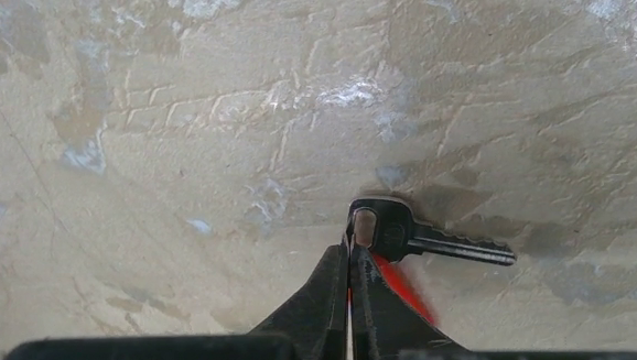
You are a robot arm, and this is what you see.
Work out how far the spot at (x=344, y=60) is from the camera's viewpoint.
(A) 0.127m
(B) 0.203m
(A) 0.127m

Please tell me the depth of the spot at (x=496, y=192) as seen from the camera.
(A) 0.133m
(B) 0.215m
(A) 0.133m

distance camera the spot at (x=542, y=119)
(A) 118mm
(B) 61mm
(A) 118mm

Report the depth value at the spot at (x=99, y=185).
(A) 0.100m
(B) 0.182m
(B) 0.182m

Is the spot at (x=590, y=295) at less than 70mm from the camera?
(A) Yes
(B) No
(B) No

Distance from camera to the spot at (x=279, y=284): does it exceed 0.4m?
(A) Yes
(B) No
(B) No

